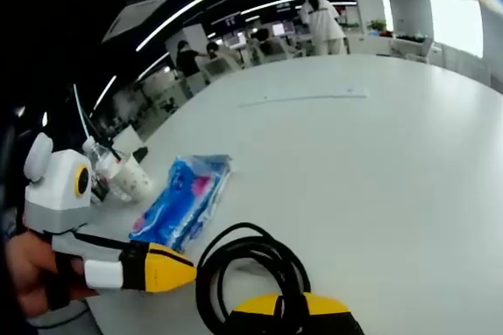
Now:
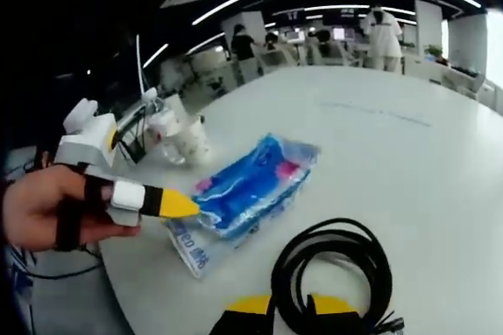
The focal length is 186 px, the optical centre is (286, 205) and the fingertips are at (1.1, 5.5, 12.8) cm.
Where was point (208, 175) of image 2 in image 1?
[147, 207]
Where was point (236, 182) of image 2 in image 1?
[159, 211]
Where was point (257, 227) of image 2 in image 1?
[181, 249]
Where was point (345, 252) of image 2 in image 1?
[251, 256]
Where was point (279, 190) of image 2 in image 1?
[196, 206]
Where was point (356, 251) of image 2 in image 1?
[262, 254]
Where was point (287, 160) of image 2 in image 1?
[199, 176]
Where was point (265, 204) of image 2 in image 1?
[185, 224]
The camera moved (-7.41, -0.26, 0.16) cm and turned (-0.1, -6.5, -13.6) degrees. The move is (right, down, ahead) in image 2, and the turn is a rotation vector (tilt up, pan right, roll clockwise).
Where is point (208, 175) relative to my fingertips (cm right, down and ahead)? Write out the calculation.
Same point in image 1: (147, 207)
Lens distortion: too large to triangulate
Depth by eye ≈ 28.8 cm
Right of the camera ≈ -12.8 cm
Down from the camera ≈ -5.0 cm
Offset = (right, down, depth) - fingertips = (-12.8, -5.0, 28.8) - (1.1, 5.5, 12.8) = (-13.9, -10.5, 16.0) cm
Is that point where the fingertips would close? no
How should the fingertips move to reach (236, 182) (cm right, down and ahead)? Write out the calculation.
Same point in image 1: (159, 211)
Lens distortion: too large to triangulate
Depth by eye ≈ 20.6 cm
Right of the camera ≈ -5.7 cm
Down from the camera ≈ -2.6 cm
Offset = (right, down, depth) - fingertips = (-5.7, -2.6, 20.6) - (1.1, 5.5, 12.8) = (-6.8, -8.1, 7.8) cm
Is that point where the fingertips would close? no
